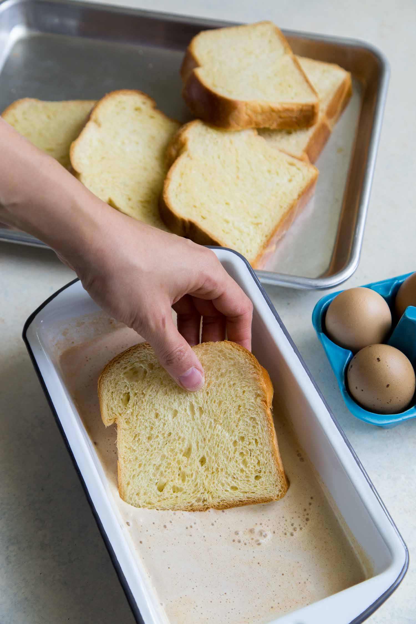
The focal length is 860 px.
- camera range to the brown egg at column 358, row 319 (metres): 0.557
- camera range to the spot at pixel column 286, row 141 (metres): 0.704
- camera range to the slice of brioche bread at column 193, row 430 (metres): 0.518
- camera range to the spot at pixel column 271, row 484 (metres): 0.509
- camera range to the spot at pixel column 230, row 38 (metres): 0.737
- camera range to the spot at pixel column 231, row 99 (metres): 0.673
